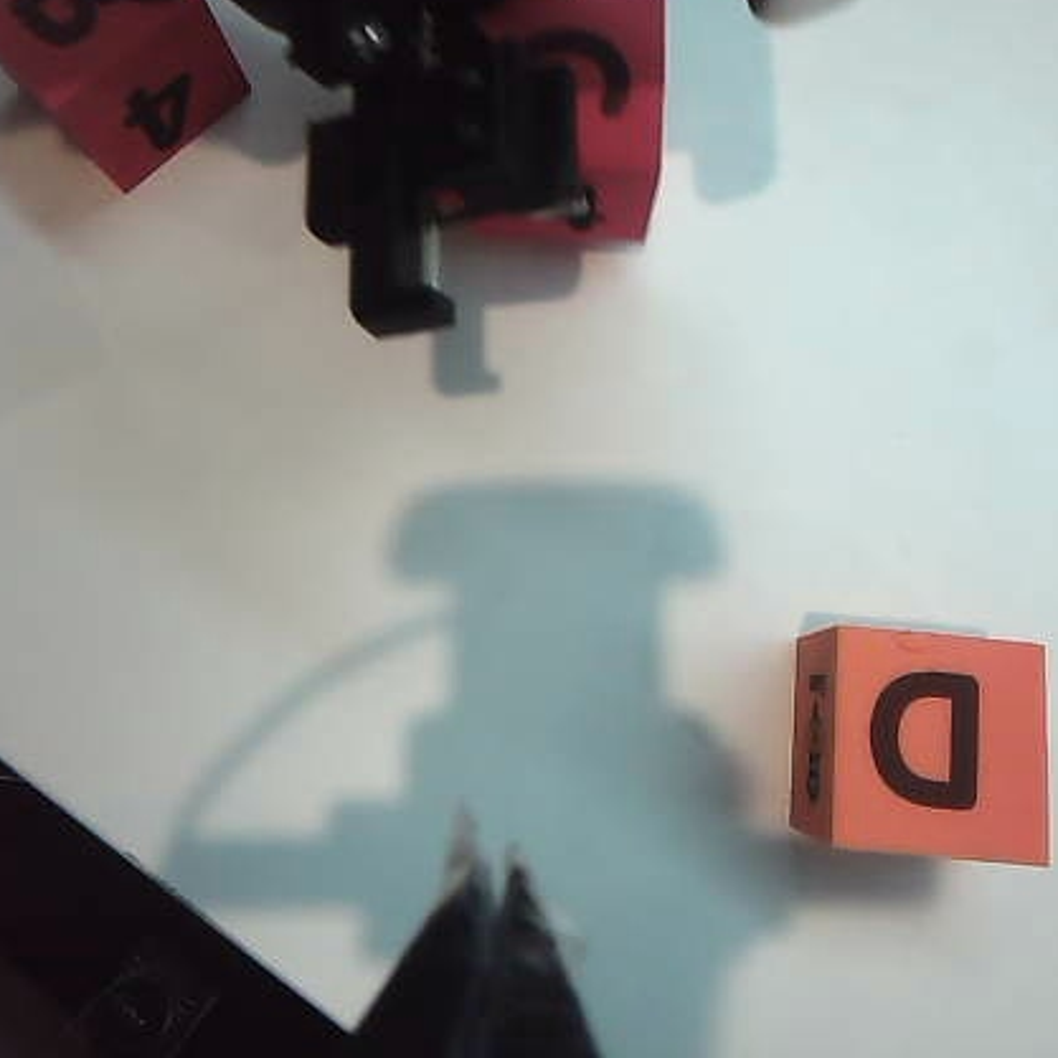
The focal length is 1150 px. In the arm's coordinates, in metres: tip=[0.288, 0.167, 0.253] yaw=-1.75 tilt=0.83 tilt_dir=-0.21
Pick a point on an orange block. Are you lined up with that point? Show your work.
Orange block: pixel (922, 729)
Going straight down, the gripper lands at: (547, 811)
Gap right in the picture ≈ 0.089 m
Gap up in the picture ≈ 0.021 m
Picture right, in the arm's axes = (cos(yaw), sin(yaw)) = (cos(-1.75), sin(-1.75)) = (-0.178, -0.984)
Picture up, in the arm's axes = (-sin(yaw), cos(yaw)) = (0.984, -0.178)
Move = gap right × picture right + gap up × picture up = 0.089 × (-0.178, -0.984) + 0.021 × (0.984, -0.178) = (0.005, -0.091) m
Goal = tip + move = (0.288, 0.167) + (0.005, -0.091) = (0.293, 0.076) m
Length of the move = √(0.005² + (-0.091)²) = 0.091 m
Lined up (within 0.02 m)? 0.091 ≥ 0.02, so no
